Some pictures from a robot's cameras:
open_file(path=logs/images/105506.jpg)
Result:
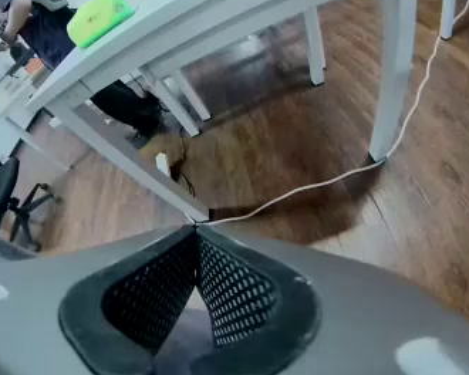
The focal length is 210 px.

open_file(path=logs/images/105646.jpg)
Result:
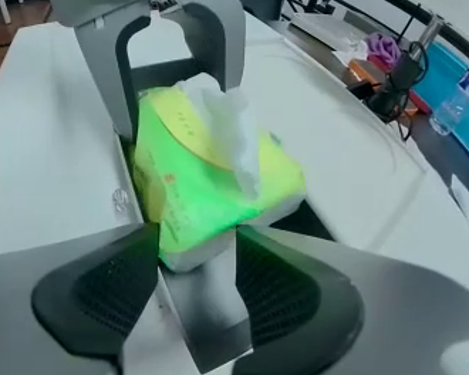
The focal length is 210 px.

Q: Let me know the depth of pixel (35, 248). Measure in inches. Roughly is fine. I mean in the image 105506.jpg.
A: 48
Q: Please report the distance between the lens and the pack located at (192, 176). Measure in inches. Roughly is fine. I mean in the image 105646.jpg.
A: 4
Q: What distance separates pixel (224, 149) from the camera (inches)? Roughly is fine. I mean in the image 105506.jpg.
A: 42
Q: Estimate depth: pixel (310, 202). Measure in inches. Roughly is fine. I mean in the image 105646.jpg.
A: 6
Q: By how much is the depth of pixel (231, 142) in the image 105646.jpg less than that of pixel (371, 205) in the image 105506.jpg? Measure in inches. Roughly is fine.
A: 24
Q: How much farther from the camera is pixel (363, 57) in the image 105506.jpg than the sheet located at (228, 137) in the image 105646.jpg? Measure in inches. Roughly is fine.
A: 34
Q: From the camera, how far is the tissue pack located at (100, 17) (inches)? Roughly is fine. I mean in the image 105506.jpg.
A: 10
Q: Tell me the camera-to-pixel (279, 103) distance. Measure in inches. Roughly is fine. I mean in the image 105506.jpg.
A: 42
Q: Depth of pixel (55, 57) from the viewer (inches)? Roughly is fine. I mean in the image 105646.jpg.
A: 9
